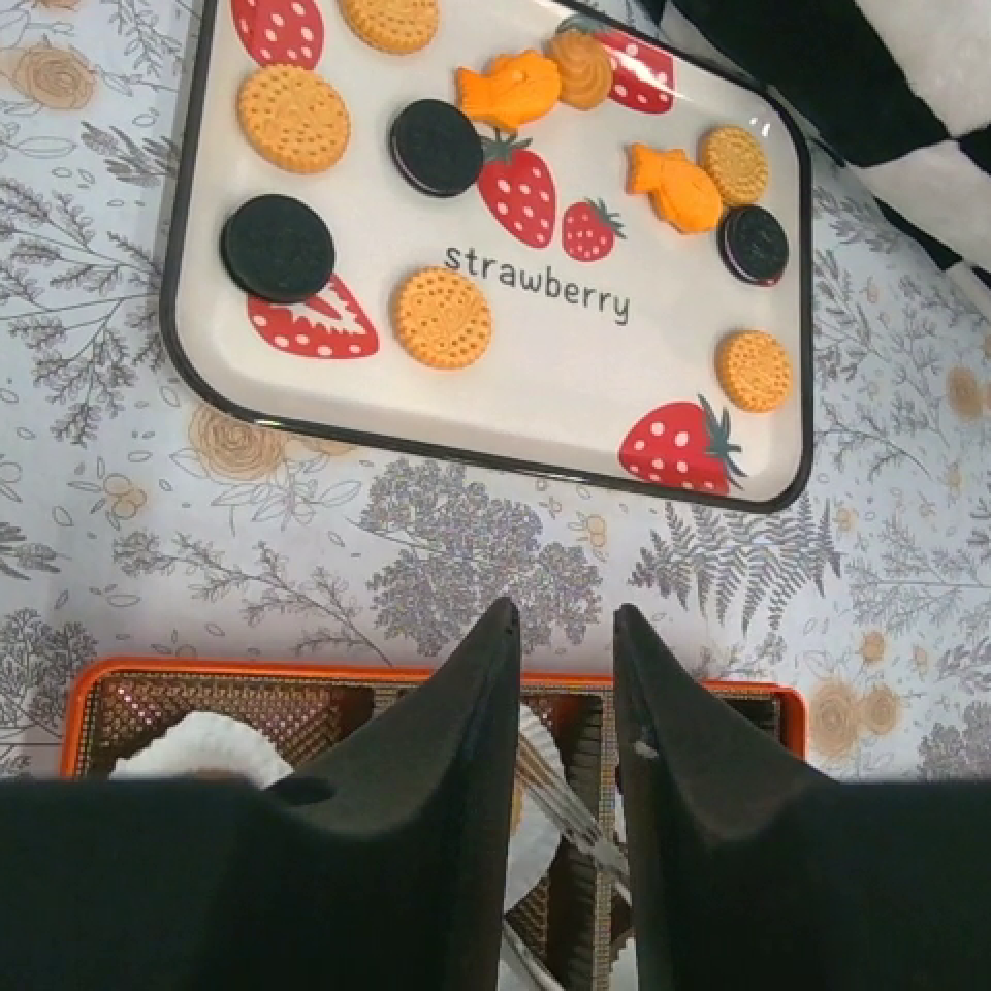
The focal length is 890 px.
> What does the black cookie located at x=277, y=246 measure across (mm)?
46 millimeters
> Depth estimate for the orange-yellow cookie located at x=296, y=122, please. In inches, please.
15.5 inches
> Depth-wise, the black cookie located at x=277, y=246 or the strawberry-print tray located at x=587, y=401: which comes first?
the black cookie
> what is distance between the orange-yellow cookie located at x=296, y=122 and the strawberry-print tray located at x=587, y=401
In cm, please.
18.8 centimeters
